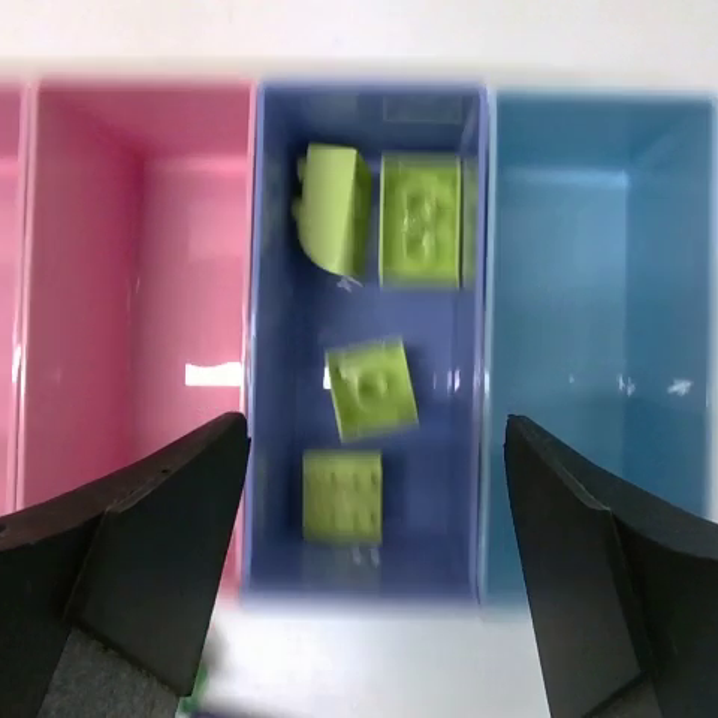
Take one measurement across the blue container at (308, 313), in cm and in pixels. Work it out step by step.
True span ≈ 16.4 cm
Edge pixels: (359, 593), (373, 86)
Span in pixels = √((373 − 359)² + (593 − 86)²) = 507 px
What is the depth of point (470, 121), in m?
0.205
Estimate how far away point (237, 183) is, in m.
0.255
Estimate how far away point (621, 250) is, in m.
0.252
